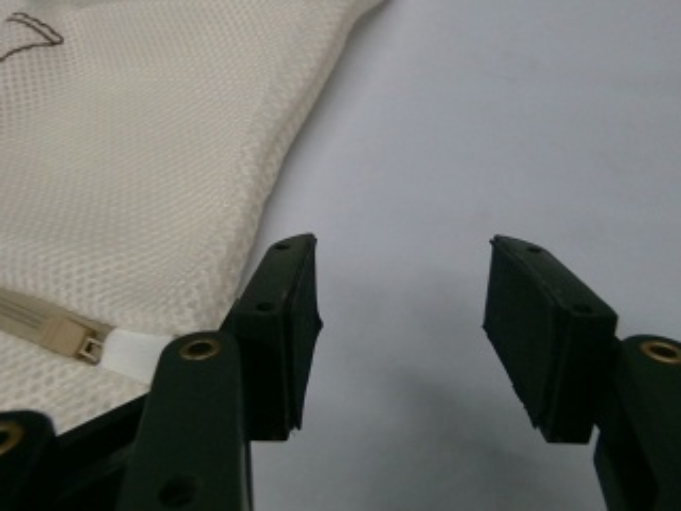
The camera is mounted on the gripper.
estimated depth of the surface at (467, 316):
14.0cm.
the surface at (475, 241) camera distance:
15.4cm.
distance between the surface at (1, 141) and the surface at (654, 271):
27.5cm.
